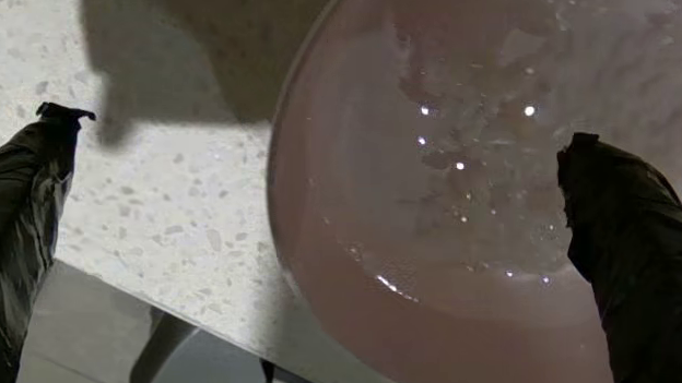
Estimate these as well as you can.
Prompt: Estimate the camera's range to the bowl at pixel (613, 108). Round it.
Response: I'd estimate 7 inches.

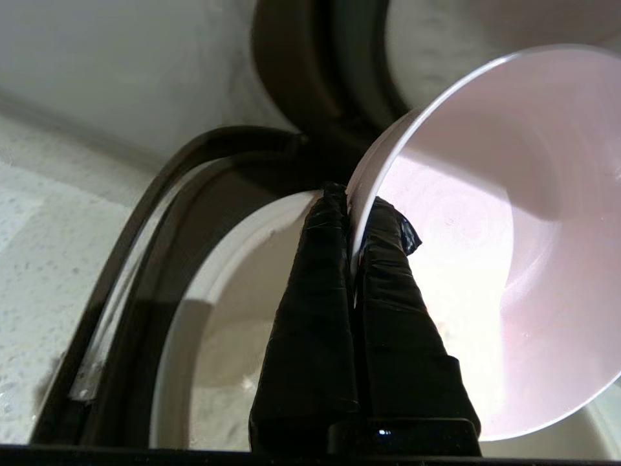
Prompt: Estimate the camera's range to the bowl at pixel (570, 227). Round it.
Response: I'd estimate 6 inches.

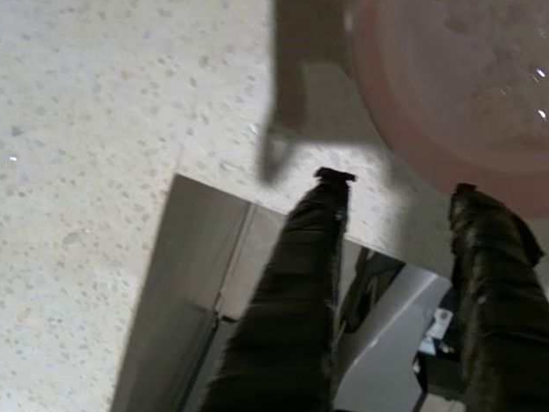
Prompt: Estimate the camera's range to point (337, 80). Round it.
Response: I'd estimate 8 inches.

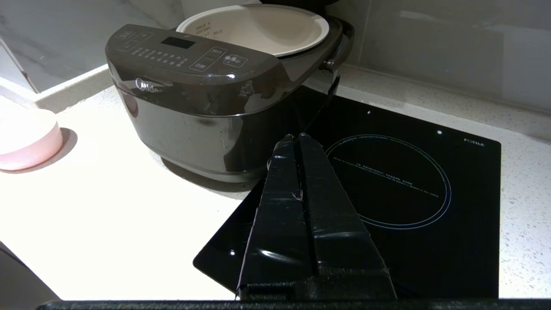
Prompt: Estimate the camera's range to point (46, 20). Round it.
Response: I'd estimate 20 inches.

